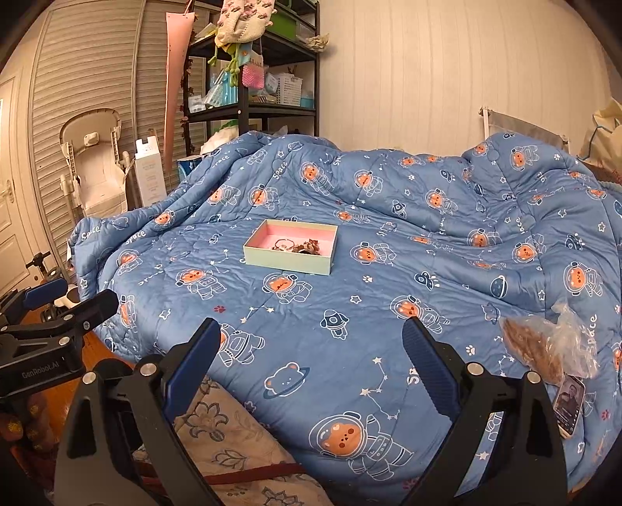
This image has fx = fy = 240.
Q: Give me the range from the camera to the box at pixel x=288, y=264.
A: 20.6 in.
Q: what depth is pixel x=296, y=78 at
A: 48.5 in.
Q: What is the direct line distance between the box at pixel x=288, y=264 and the floral blanket at pixel x=233, y=436?
A: 14.6 in.
Q: What distance separates the floral blanket at pixel x=233, y=436 from the camera?
A: 8.0 in.
Q: Could you estimate how much farther pixel x=401, y=138 is from the camera than pixel x=349, y=171?
A: 22.2 in.
Q: Depth estimate for pixel x=156, y=327, please.
A: 14.1 in.
Q: What is the depth value of pixel x=175, y=303?
A: 15.9 in.
Q: Distance between pixel x=156, y=327 and pixel x=349, y=171 please
A: 29.1 in.
